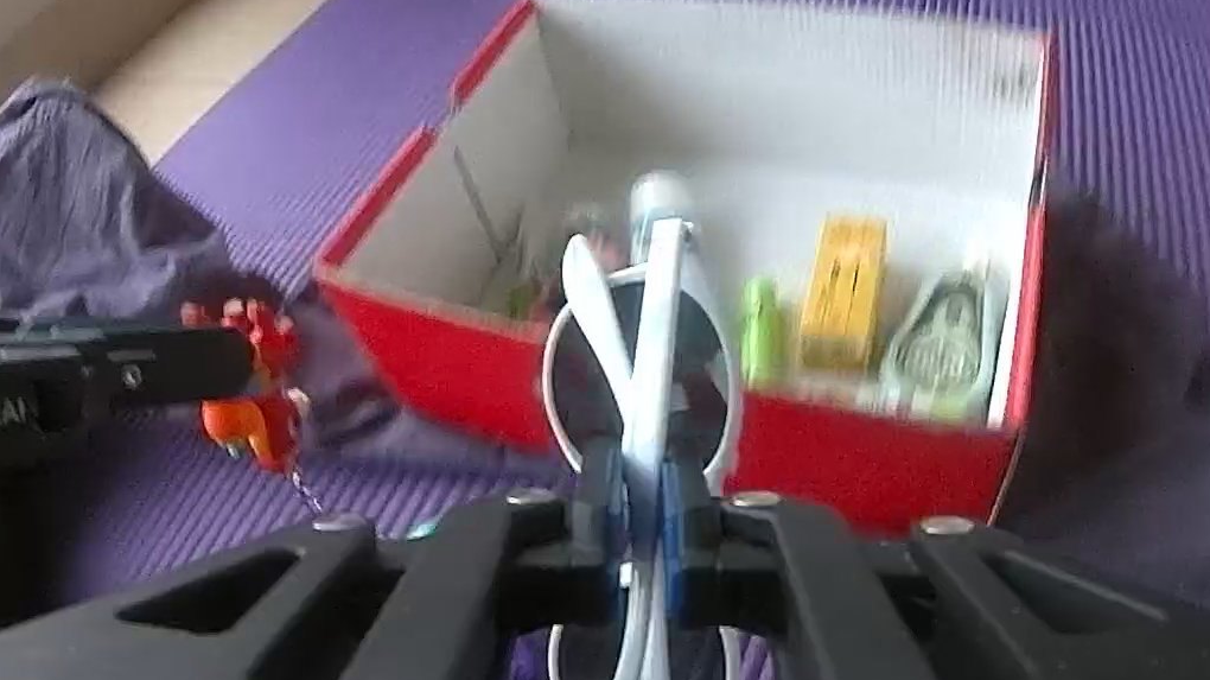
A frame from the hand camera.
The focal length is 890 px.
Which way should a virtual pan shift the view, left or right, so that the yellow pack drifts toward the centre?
right
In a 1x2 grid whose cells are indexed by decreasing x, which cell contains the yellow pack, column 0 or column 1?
column 0
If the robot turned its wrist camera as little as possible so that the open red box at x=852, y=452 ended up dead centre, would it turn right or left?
right
